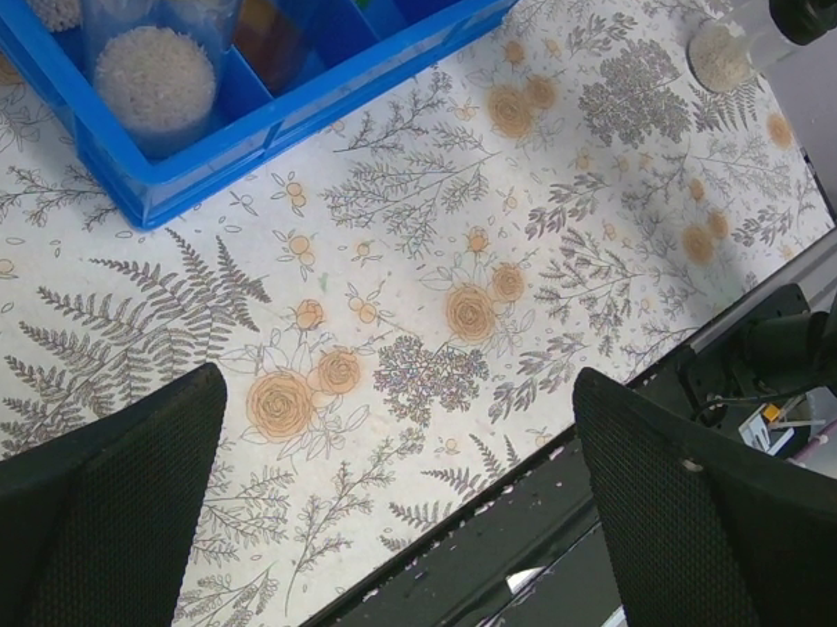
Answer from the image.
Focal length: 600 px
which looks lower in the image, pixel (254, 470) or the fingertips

In the image, pixel (254, 470) appears lower than the fingertips.

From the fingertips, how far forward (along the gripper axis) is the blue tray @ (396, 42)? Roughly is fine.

I'd say 0.24 meters.

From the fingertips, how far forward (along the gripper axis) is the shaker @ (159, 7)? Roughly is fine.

I'd say 0.14 meters.

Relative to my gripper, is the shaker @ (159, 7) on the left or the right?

Going by the photo, left.

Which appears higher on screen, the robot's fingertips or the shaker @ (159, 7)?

In the photo, the shaker @ (159, 7) appears higher than the robot's fingertips.

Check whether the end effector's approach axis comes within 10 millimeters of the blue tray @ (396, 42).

no

